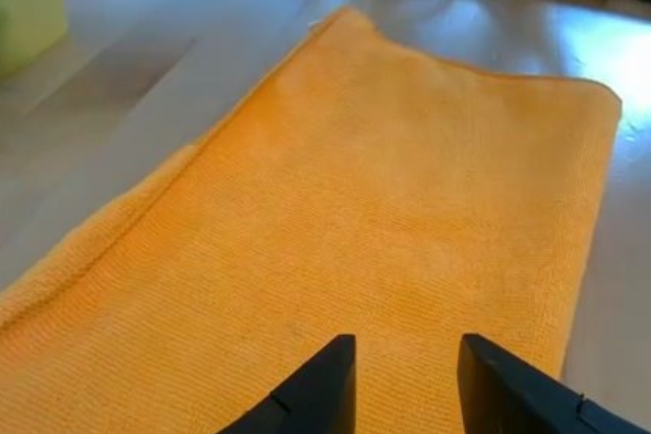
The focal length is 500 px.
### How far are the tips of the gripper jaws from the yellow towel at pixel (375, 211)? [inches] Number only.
5.2

